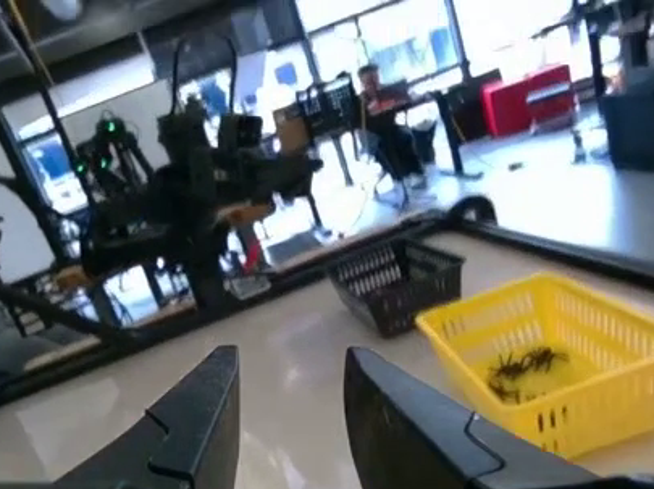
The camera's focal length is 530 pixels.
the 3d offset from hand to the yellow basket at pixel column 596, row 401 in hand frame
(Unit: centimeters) right 18.3 cm; down 10.5 cm; forward 15.5 cm
